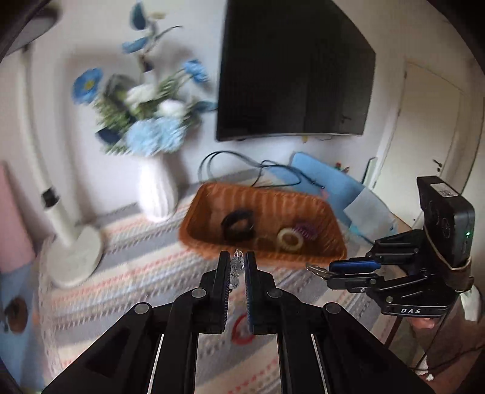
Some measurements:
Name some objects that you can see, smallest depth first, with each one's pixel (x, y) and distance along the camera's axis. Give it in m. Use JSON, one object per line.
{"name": "blue artificial flower", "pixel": [148, 137], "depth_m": 0.259}
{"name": "blue artificial flower", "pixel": [194, 68], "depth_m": 0.265}
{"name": "white vase", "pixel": [158, 196], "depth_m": 0.347}
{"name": "purple hair tie", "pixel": [308, 231], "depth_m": 0.372}
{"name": "brown wicker basket", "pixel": [274, 210], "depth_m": 0.424}
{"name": "blue chair", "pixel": [341, 189], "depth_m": 0.538}

